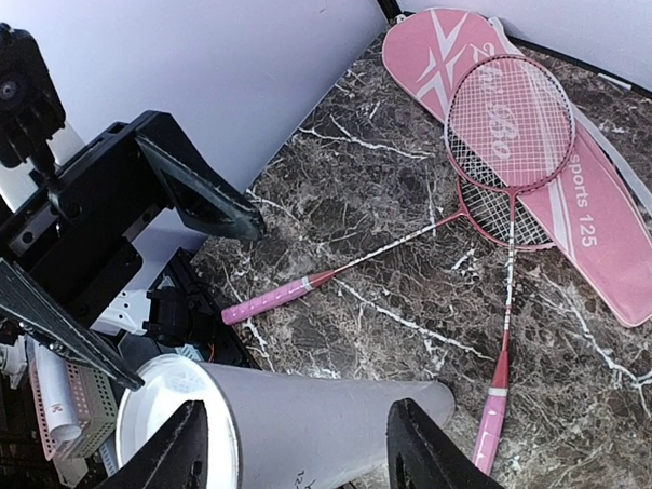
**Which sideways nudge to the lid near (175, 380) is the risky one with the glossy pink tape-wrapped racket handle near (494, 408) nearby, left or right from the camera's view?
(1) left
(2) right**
2

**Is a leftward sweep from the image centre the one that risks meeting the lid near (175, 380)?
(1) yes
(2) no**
1

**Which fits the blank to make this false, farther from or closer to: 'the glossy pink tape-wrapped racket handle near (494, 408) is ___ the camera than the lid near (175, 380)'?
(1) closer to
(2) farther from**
1

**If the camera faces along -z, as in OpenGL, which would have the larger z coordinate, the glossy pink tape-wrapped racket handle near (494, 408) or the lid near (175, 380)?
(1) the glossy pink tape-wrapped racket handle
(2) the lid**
2

